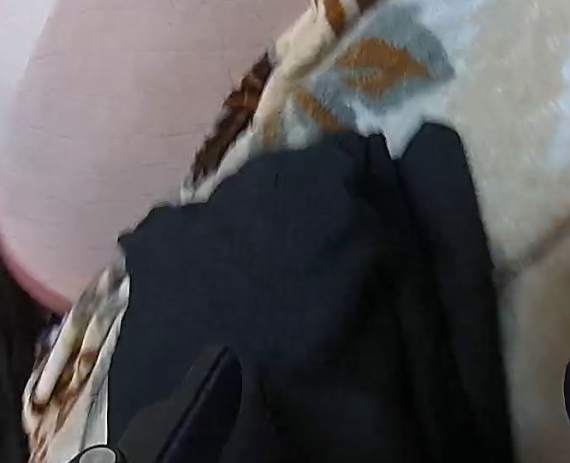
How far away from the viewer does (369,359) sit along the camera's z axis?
0.150 metres

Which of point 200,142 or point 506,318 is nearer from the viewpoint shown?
point 506,318

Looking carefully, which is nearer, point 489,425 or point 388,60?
point 489,425

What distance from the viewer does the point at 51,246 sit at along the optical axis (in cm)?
57.3

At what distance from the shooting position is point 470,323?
150mm

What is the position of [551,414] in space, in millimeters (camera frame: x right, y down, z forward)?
(72, 53, 129)

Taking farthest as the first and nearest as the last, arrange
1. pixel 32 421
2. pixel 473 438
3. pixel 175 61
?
pixel 32 421 → pixel 175 61 → pixel 473 438

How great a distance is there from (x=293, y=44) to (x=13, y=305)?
0.562 metres

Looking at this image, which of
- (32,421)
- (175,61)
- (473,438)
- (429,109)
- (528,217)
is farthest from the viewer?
(32,421)

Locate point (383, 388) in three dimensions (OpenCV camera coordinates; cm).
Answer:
(2.7, 4.5, 14.4)

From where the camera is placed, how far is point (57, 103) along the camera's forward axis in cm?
46.4

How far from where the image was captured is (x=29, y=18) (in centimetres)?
64.5

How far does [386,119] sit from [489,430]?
6.32 inches

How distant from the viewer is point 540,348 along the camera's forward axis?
5.54 inches

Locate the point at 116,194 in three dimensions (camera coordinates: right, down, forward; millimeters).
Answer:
(-164, -34, 496)

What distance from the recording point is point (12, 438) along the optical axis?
26.63 inches

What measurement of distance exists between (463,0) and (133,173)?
1.111 feet

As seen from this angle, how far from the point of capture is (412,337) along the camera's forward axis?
15.0 centimetres

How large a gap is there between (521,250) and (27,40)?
0.740 meters

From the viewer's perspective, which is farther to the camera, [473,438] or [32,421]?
[32,421]

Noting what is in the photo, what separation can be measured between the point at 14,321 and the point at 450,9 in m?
0.684

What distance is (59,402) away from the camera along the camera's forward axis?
23.07 inches

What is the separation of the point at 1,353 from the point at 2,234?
20.7cm
